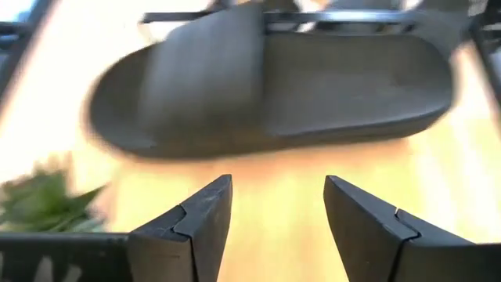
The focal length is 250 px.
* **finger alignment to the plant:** left 0.195 m / down 0.073 m
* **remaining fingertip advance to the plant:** 0.089 m
